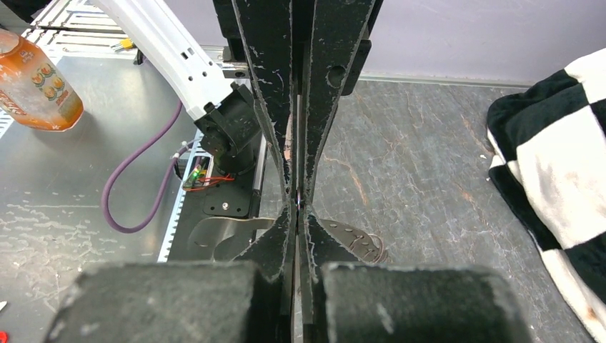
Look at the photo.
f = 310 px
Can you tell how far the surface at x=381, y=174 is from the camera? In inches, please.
Close to 20.3 in.
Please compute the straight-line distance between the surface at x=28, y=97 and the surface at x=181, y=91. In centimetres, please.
~28.8 cm
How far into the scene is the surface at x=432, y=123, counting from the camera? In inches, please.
Depth: 22.8 in.
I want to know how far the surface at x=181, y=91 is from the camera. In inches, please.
Approximately 14.7 in.
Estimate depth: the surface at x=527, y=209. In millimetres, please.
470 mm from the camera.
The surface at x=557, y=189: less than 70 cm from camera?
yes
